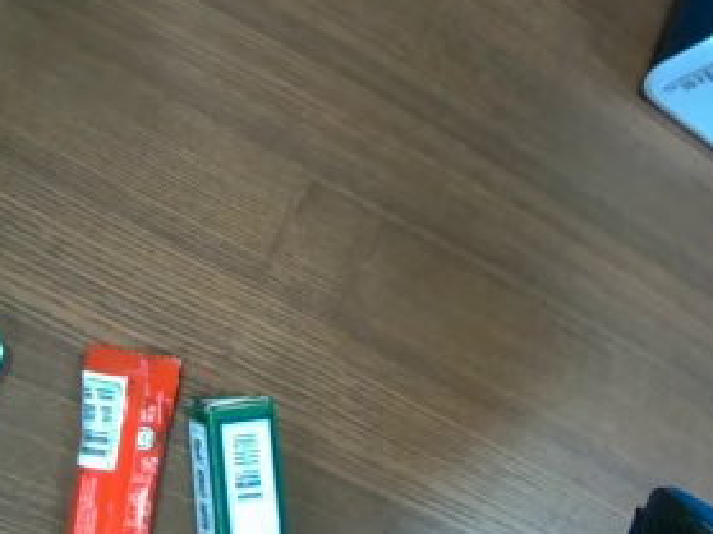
1. Depth of the surface at [320, 448] from the viewer?
about 33.1 cm
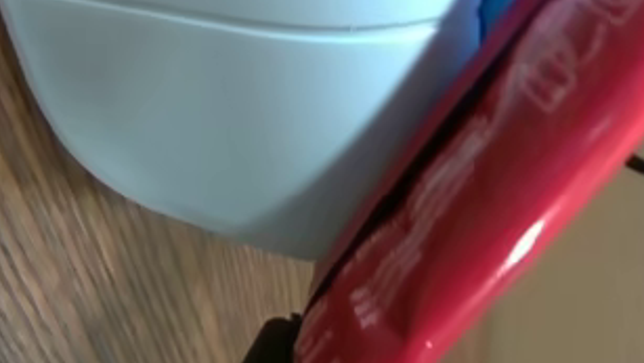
2. Depth of the red packet at [611, 40] from the viewer?
about 5.4 cm
